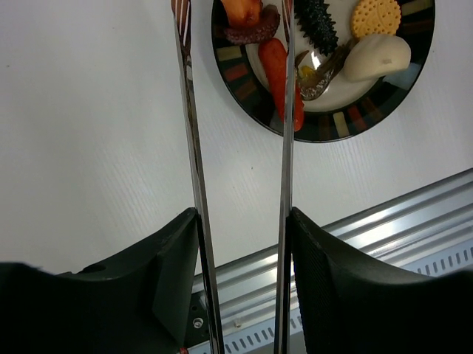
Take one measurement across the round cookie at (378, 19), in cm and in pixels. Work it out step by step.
Actual size: about 4.8 cm
Edge pixels: (352, 19), (400, 19)
Apparent size = 400 - 352 = 48 px
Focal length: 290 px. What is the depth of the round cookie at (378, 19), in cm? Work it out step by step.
Distance from the camera = focal length * actual size / apparent size = 290 * 4.8 / 48 = 29.0 cm
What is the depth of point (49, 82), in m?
0.301
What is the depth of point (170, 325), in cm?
9.3
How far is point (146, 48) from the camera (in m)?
0.299
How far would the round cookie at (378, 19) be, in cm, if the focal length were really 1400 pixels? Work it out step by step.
Distance from the camera = focal length * actual size / apparent size = 1400 * 4.8 / 48 = 140.0 cm
